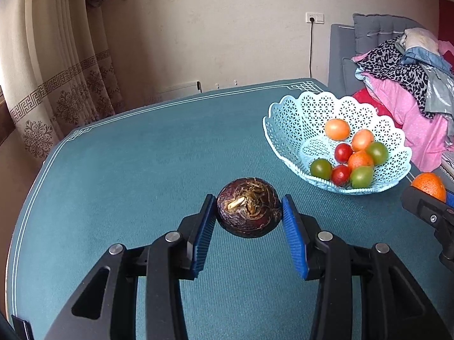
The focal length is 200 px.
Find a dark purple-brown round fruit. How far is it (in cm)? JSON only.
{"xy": [248, 203], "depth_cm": 10.7}
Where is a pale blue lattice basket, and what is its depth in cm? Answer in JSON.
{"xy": [294, 124], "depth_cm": 31.3}
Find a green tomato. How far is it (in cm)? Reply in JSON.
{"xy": [321, 168], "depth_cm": 22.8}
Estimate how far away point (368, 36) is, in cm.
115.5
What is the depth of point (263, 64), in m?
1.390
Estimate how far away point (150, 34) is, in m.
1.022
